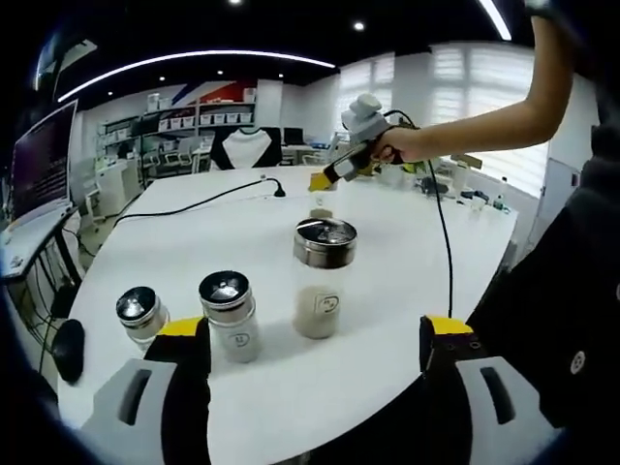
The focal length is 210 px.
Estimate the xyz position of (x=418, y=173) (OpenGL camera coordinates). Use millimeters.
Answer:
(563, 314, -992)

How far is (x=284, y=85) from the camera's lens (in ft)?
13.899

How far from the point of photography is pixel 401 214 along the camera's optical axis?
0.604 metres

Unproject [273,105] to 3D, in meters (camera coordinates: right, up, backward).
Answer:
(-1.072, 3.129, -4.302)

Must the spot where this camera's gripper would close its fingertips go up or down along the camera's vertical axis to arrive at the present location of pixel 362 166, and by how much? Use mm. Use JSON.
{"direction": "up", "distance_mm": 159}

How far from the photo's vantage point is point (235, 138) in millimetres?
1147

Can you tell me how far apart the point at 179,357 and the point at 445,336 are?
123 millimetres

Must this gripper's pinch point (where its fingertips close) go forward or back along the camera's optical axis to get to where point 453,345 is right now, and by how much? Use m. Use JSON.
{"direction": "back", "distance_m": 0.057}

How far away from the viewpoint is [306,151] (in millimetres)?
3052

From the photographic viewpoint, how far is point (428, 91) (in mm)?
1951

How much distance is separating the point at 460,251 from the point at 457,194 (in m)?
0.777

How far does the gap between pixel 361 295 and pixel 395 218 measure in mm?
362

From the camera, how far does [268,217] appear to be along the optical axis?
49.0 centimetres

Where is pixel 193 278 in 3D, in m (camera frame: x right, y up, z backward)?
(-0.188, -0.072, -0.264)

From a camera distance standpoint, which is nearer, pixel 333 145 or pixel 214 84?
pixel 333 145

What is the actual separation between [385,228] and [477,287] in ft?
0.889

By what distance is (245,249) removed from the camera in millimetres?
353

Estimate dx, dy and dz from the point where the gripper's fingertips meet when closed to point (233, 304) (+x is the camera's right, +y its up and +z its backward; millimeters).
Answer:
(-58, -3, -8)

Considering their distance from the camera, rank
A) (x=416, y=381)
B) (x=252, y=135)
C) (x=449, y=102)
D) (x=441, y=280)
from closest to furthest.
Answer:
1. (x=416, y=381)
2. (x=441, y=280)
3. (x=252, y=135)
4. (x=449, y=102)

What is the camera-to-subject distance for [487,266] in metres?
0.345

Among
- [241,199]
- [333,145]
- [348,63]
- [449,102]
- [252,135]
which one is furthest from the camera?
[348,63]

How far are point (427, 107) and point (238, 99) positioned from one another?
4122mm

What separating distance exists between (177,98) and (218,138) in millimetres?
4210

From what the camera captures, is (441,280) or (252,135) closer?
(441,280)

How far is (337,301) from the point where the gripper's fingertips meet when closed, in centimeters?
6.6

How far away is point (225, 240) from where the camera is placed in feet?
1.220

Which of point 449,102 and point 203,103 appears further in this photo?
point 203,103
